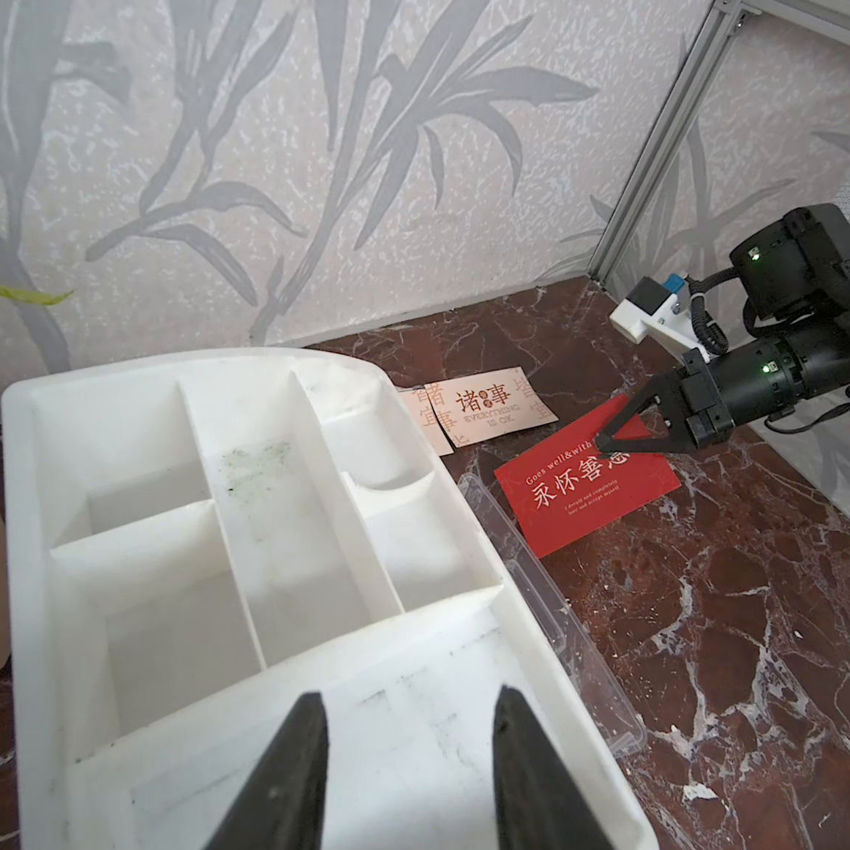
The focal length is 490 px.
the white organiser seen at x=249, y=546 lateral displacement relative to the gripper: 7.5 cm left.
the red card fingertip range: 40.9 cm.
end effector approach distance the white organiser: 12.1 cm.
